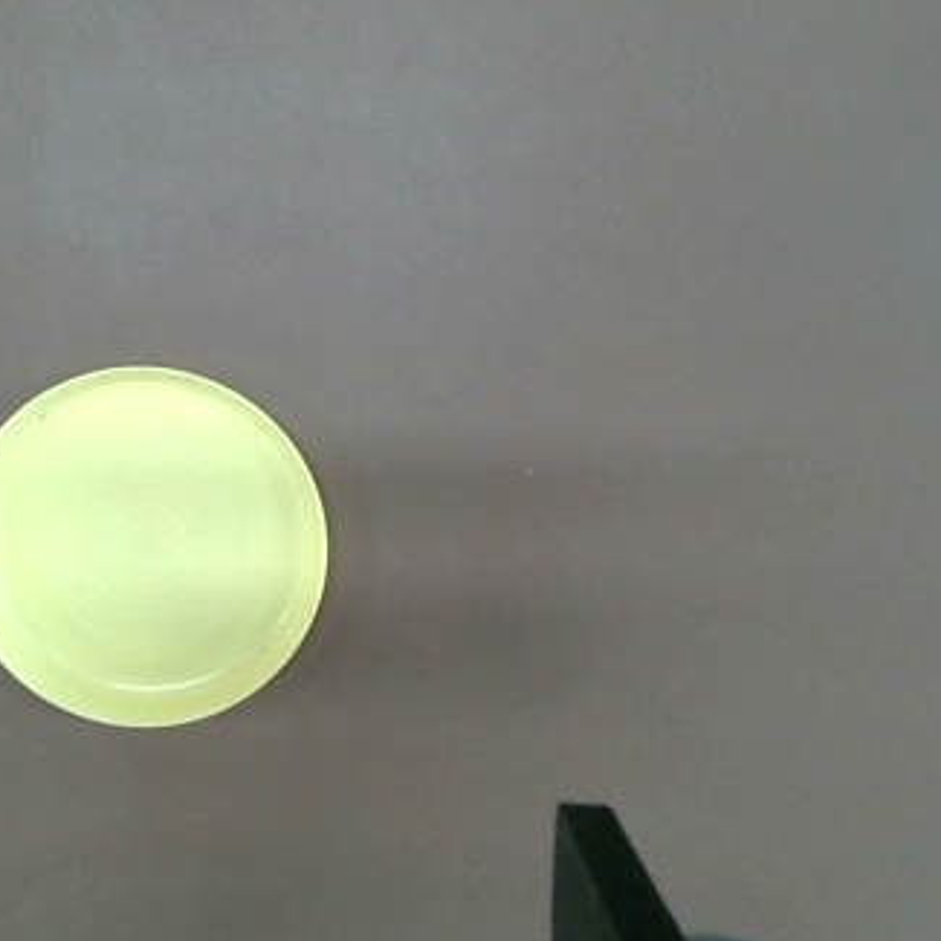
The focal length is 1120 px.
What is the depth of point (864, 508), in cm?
58.4
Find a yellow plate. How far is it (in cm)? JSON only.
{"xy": [143, 522], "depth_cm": 57.7}
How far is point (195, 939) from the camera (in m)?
0.61
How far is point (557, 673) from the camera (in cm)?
59.2
